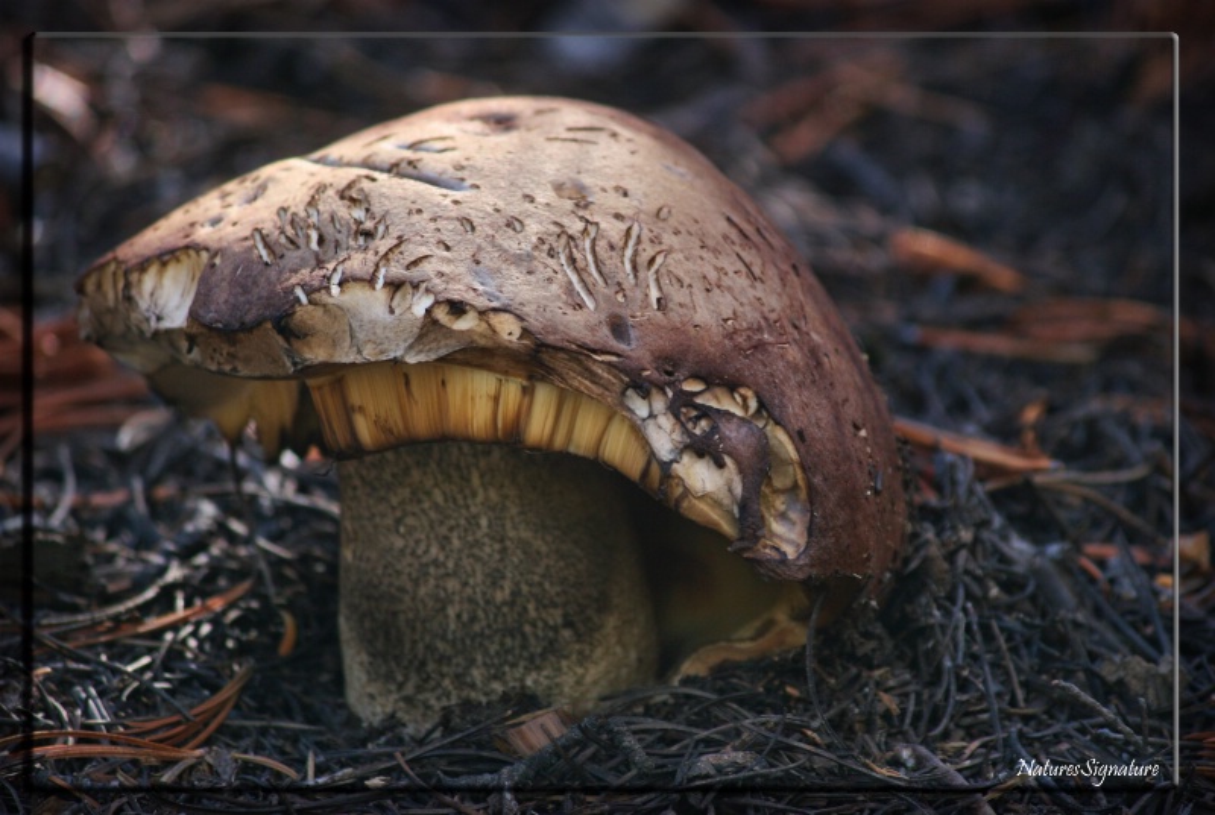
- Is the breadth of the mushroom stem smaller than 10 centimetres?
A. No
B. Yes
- B. Yes
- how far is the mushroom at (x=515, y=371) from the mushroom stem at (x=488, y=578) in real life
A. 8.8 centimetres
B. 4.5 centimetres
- B. 4.5 centimetres
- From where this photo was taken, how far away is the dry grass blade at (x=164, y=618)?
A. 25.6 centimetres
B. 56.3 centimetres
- A. 25.6 centimetres
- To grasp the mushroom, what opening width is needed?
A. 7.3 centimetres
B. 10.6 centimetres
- B. 10.6 centimetres
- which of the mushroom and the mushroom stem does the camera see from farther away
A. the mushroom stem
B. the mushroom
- A. the mushroom stem
